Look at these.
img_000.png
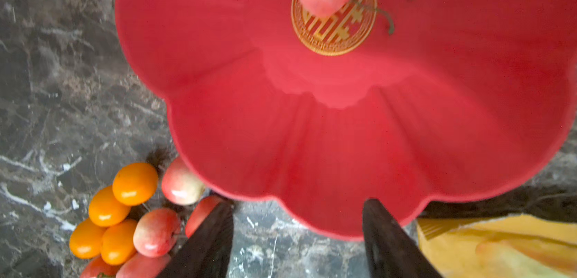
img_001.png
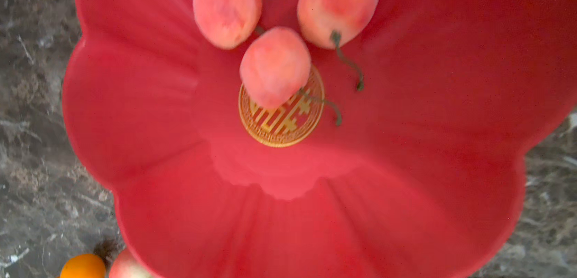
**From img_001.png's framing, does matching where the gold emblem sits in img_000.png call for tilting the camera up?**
no

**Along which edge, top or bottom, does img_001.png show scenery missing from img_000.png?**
top

